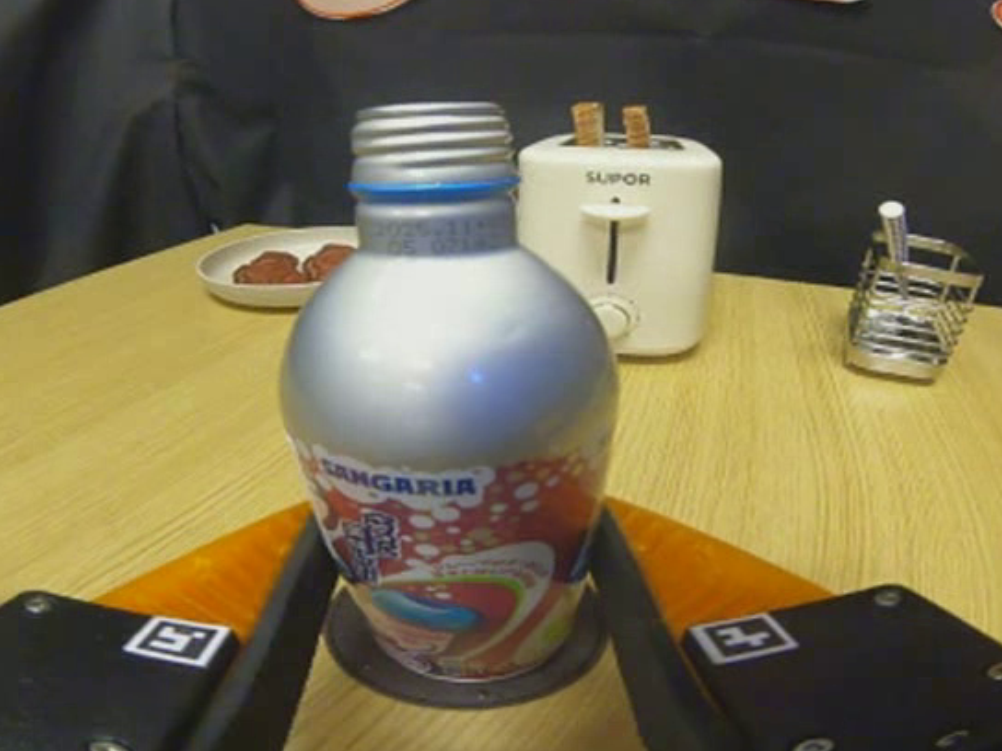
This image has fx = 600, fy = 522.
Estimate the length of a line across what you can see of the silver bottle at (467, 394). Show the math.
True span ≈ 6.0 cm
Opposite edges: (284, 361), (612, 421)
Span in pixels = √((612 - 284)² + (421 - 361)²) = 333 px
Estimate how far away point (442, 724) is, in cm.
14.5
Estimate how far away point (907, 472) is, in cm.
24.8
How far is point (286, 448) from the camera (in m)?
0.317
